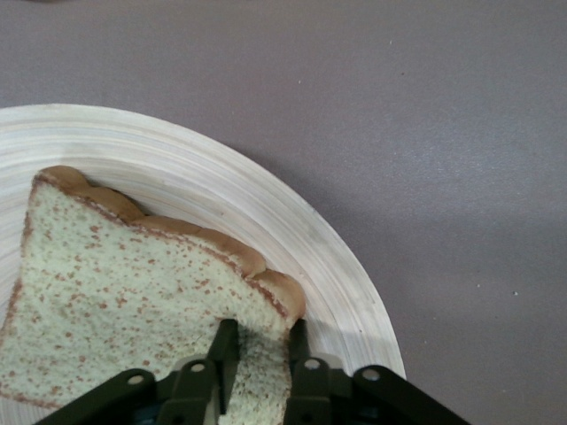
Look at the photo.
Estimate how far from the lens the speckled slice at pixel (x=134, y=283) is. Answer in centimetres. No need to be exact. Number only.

15

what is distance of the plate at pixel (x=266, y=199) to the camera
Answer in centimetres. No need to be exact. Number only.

14

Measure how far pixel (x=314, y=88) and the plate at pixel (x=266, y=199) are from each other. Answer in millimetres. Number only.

76

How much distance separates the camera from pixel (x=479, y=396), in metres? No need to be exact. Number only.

0.19

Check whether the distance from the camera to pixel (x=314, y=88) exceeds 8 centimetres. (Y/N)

Y

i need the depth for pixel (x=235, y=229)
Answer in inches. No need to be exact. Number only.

6

